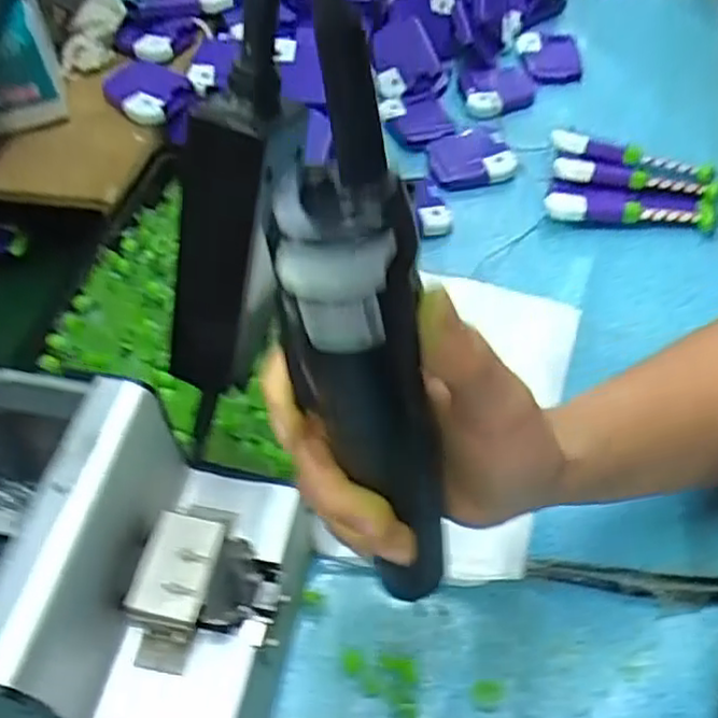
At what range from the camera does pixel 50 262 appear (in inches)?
22.52

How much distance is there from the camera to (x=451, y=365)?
8.54 inches

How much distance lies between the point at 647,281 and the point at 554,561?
0.243 m

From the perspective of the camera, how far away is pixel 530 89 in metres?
0.697

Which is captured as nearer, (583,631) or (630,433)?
(630,433)

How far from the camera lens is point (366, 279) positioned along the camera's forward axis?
187 mm

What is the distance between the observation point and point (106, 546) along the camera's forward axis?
0.307 m

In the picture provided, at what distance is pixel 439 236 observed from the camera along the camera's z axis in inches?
22.02

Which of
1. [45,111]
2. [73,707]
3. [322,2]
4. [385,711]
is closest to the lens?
[322,2]

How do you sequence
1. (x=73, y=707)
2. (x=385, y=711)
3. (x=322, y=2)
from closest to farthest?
1. (x=322, y=2)
2. (x=73, y=707)
3. (x=385, y=711)

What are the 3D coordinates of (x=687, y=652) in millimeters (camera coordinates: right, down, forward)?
(165, 149, 364)

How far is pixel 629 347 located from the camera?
49.7cm

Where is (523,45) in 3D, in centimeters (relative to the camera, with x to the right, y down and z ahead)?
(15.9, -29.9, 75.2)

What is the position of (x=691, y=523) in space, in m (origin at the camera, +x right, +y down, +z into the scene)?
(0.188, 0.094, 0.415)

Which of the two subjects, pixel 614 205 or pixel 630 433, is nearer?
pixel 630 433

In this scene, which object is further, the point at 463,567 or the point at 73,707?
the point at 463,567

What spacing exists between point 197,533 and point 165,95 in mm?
381

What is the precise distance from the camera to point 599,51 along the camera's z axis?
818 mm

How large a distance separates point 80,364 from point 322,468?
236mm

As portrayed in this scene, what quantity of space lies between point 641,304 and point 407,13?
36.4 centimetres

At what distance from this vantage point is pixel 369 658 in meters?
0.362

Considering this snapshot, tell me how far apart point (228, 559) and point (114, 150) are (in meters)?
0.365

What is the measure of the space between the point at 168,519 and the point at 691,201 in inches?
18.09
